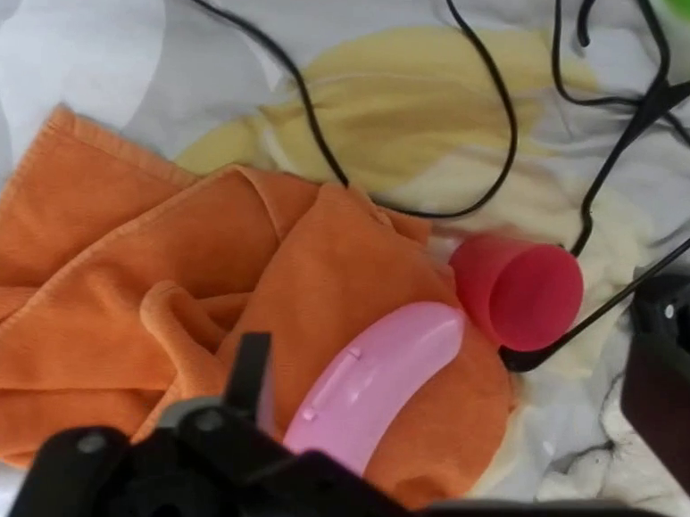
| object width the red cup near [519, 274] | 3.4 inches |
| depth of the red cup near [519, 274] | 17.6 inches |
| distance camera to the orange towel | 16.9 inches |
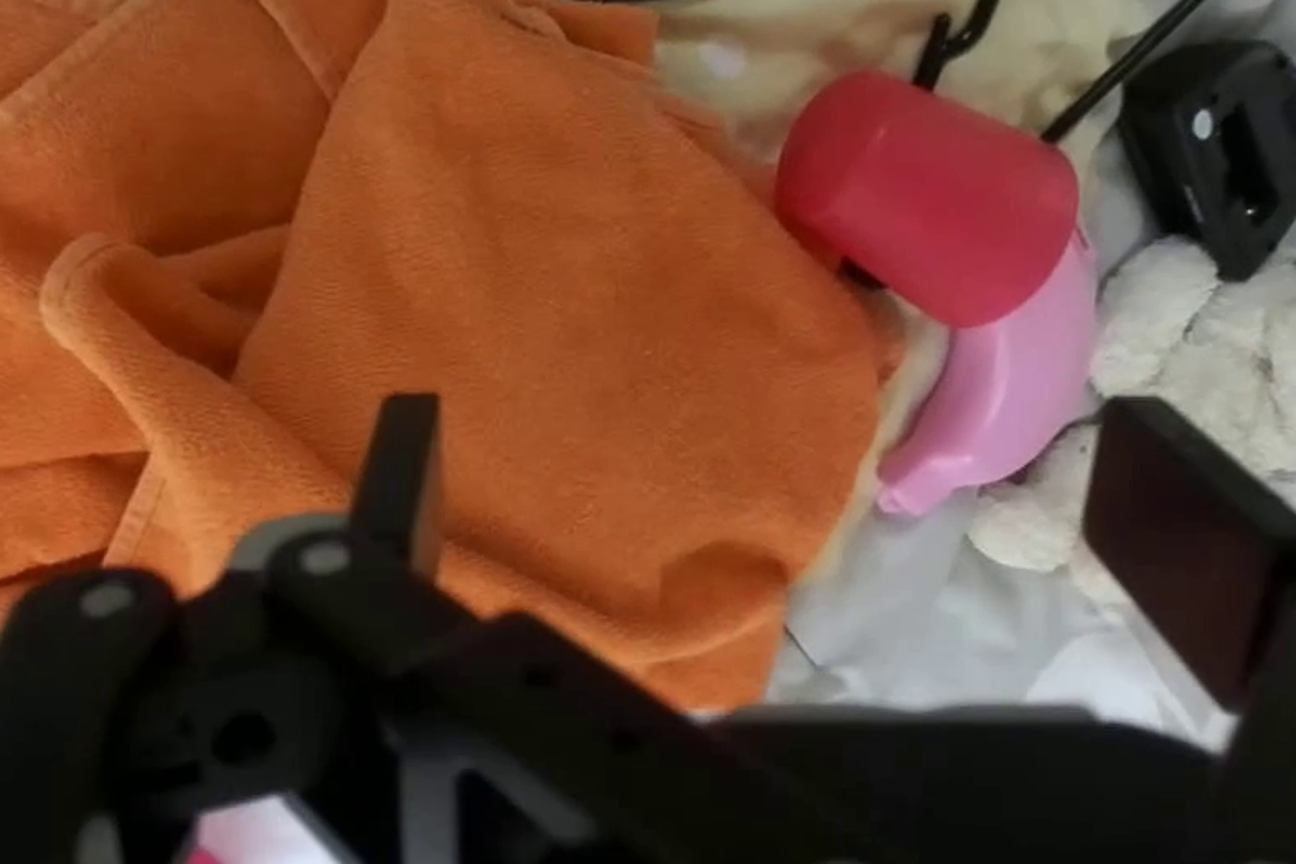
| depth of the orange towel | 15.0 inches |
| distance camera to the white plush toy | 20.3 inches |
